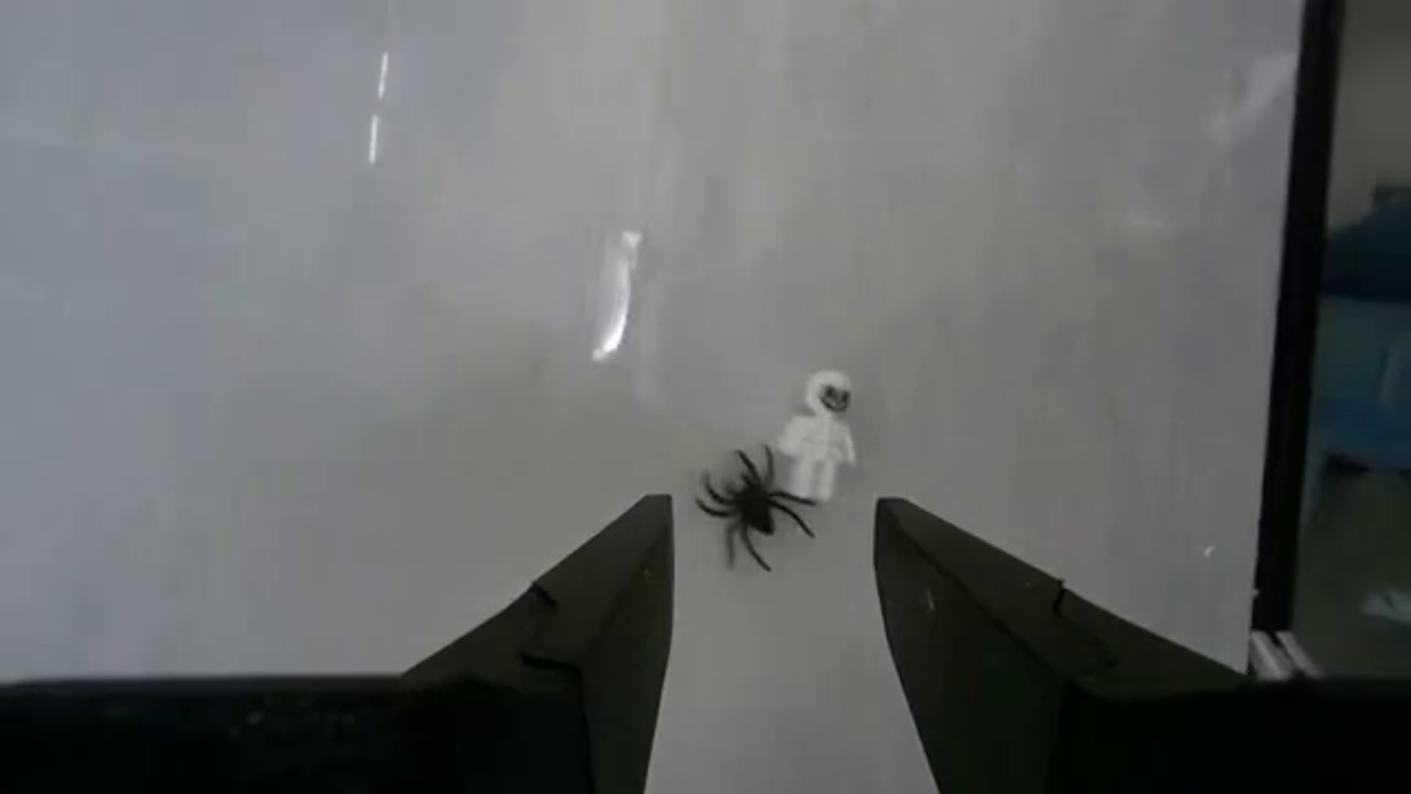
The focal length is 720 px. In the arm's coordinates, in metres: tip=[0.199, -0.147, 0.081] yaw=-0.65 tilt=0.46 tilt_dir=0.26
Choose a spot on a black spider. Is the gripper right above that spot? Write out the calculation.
Black spider: pixel (750, 508)
Where the gripper would land: (658, 478)
Offset right in the image ≈ 0.025 m
Offset up in the image ≈ -0.008 m
Image right, in the arm's axes = (cos(yaw), sin(yaw)) = (cos(-0.65), sin(-0.65)) = (0.796, -0.605)
Image up, in the arm's axes = (-sin(yaw), cos(yaw)) = (0.605, 0.796)
Move = offset right × image right + offset up × image up = 0.025 × (0.796, -0.605) + (-0.008) × (0.605, 0.796) = (0.015, -0.021) m
New position = tip + move = (0.199, -0.147) + (0.015, -0.021) = (0.214, -0.168) m
Length of the move = √(0.015² + (-0.021)²) = 0.026 m
Lined up (within 0.02 m)? 0.026 ≥ 0.02, so no
